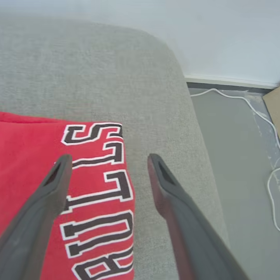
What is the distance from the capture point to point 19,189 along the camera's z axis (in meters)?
0.131

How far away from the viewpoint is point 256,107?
33.60 inches

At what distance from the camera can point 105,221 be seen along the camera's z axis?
0.144m

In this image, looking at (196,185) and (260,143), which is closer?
(196,185)

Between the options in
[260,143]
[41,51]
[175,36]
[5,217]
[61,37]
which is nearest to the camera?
[5,217]

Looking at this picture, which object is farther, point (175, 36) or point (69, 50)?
point (175, 36)

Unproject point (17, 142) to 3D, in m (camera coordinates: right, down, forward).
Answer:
(-0.101, 0.002, 0.145)

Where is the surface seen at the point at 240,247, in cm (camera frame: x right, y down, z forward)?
(31.2, 33.7, 63.2)

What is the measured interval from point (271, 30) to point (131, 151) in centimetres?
57.5

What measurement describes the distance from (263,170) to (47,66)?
0.818m

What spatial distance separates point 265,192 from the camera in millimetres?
739

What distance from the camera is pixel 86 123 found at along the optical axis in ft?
0.589

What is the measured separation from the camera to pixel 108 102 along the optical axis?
22.4cm

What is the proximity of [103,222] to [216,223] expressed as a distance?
158 millimetres

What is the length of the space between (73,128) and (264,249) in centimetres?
78.1

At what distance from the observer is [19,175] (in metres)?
0.135

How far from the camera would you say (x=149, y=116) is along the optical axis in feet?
0.807
